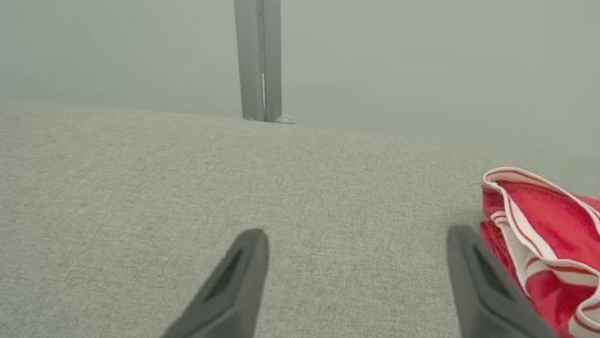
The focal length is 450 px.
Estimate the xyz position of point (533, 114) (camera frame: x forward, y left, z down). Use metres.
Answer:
(0.745, -0.401, -0.094)

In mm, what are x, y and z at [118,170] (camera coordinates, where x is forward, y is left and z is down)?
(377, 144, 3)

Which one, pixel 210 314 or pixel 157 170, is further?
pixel 157 170

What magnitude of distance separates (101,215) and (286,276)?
14.2cm

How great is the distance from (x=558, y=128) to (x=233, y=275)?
0.807m

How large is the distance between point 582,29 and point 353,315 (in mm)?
661

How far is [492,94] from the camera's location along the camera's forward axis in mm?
746

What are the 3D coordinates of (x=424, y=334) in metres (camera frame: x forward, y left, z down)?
(0.235, -0.069, 0.091)

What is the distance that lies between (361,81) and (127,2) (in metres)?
0.412

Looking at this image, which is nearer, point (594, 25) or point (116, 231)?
point (116, 231)

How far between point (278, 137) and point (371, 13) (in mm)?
371

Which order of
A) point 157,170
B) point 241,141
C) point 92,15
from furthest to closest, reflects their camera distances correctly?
point 92,15 > point 241,141 > point 157,170

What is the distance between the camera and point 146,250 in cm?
29.1

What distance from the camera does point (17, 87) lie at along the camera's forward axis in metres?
0.910

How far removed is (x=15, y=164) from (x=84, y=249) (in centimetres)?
14.6

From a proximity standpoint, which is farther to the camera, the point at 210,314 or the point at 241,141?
the point at 241,141

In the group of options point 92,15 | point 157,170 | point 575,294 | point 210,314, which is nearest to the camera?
point 210,314

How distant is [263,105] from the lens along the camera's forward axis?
2.763ft

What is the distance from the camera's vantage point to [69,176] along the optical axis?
1.214ft

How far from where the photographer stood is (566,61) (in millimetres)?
697

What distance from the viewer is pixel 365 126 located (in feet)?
2.692

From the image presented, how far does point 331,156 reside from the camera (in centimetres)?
41.9

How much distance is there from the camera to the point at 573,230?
26.3 centimetres
